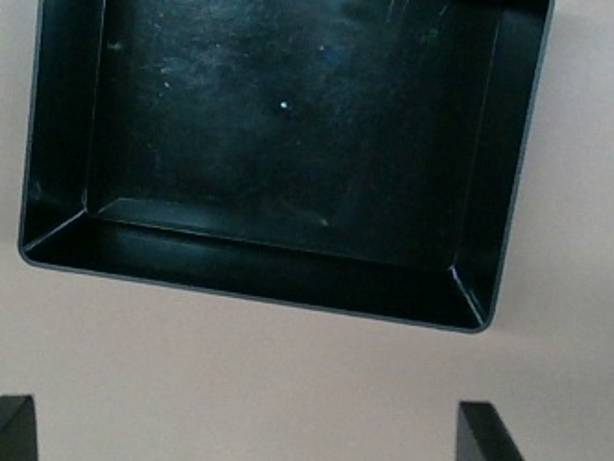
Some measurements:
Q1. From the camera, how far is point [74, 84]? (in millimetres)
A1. 517

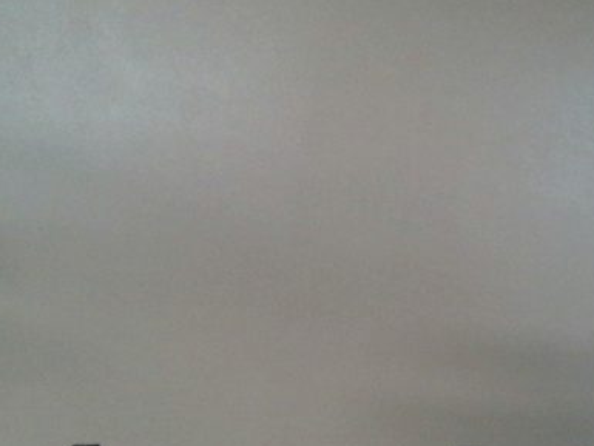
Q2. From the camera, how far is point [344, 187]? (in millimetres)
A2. 567

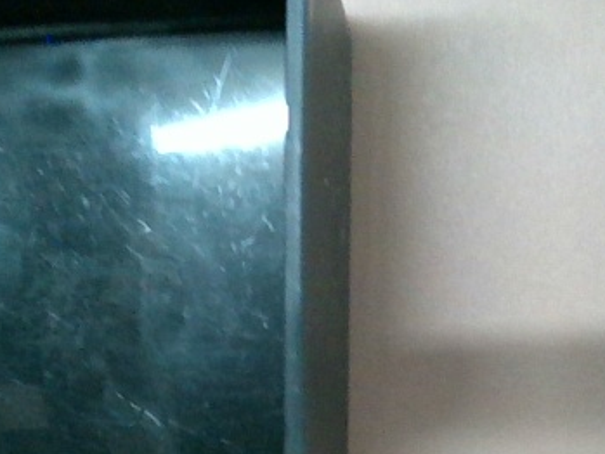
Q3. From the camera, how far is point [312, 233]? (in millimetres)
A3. 132

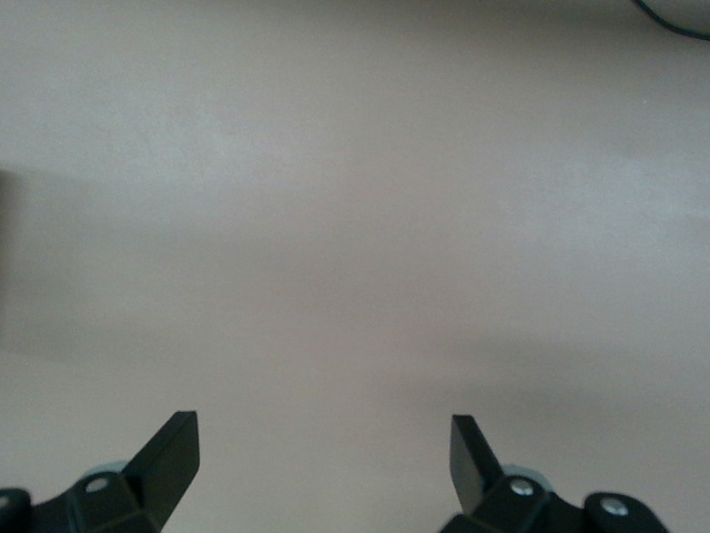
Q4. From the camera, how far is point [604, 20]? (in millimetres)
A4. 536

